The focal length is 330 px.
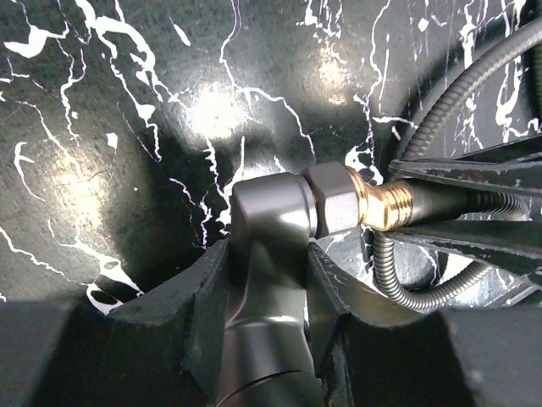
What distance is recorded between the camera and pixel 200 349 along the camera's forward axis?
0.276ft

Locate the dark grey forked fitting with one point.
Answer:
(269, 254)

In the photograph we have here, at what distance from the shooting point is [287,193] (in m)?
0.12

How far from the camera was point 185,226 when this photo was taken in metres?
0.18

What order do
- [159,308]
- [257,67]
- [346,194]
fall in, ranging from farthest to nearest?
[257,67], [346,194], [159,308]

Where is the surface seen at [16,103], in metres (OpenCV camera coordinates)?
(-0.109, -0.044, 0.140)

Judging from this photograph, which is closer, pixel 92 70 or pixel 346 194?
pixel 346 194

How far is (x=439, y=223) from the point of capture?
0.452 ft

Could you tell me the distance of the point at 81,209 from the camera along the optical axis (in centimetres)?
16.1

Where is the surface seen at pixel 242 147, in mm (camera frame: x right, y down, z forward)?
(-16, -32, 181)

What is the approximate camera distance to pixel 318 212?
12.1 cm

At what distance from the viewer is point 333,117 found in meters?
0.20

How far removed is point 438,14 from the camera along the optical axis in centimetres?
19.9

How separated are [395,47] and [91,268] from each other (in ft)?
0.70

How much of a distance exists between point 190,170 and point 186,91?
0.04m

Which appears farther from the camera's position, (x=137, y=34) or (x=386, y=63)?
(x=386, y=63)

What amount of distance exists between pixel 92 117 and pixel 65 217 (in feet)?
0.17

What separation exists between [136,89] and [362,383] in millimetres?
151
